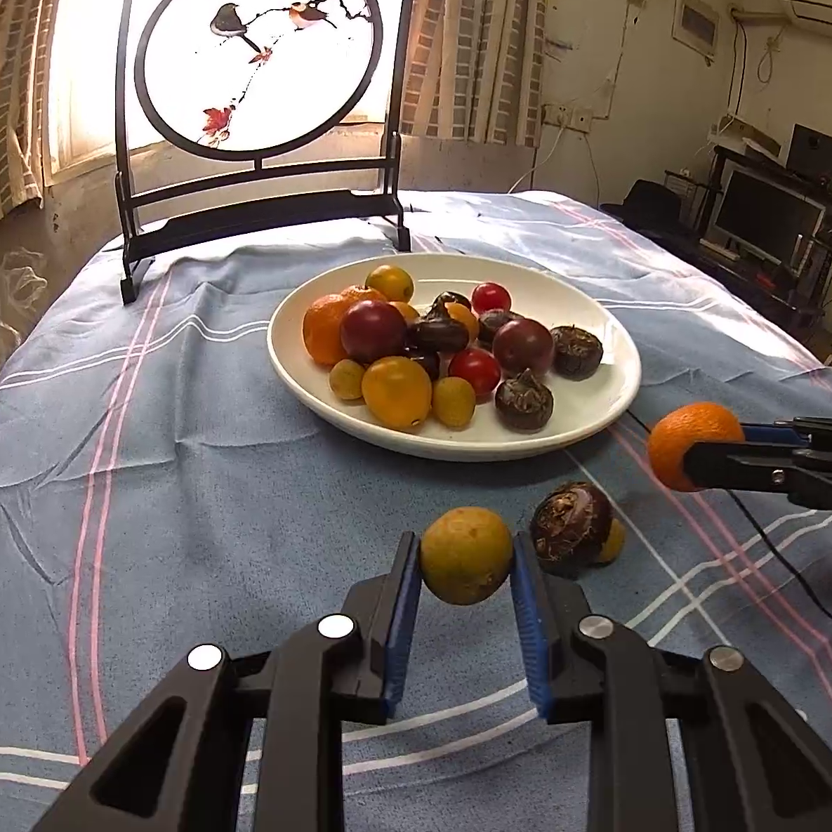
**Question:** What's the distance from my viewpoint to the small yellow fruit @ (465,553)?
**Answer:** 0.110 m

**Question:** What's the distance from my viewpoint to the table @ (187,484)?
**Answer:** 0.191 m

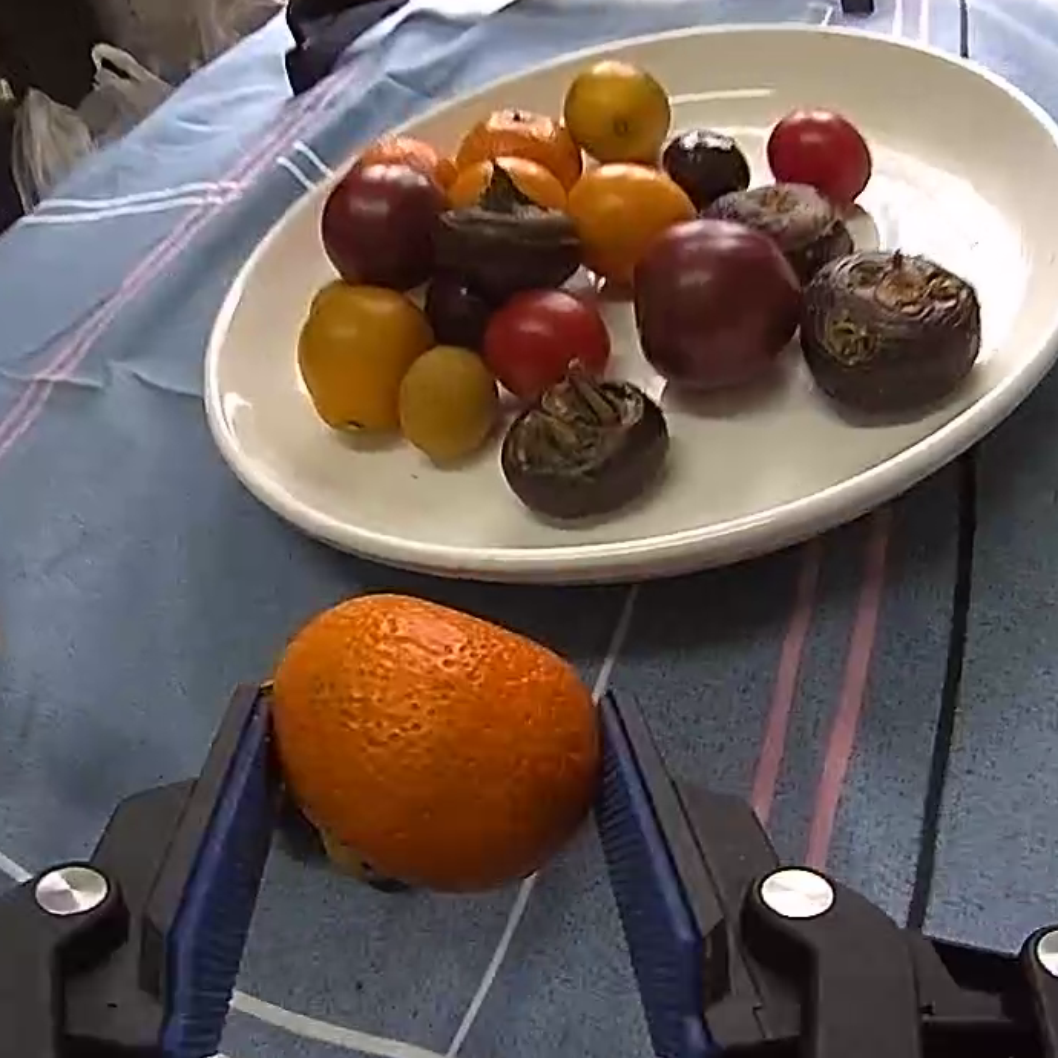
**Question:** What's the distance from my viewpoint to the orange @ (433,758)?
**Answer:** 0.107 m

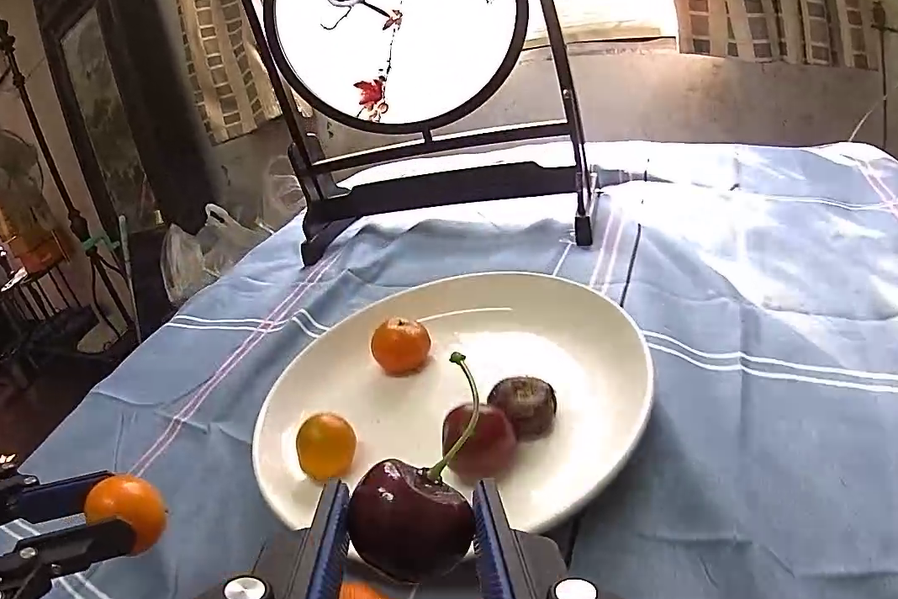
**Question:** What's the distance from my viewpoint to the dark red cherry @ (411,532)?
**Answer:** 0.111 m

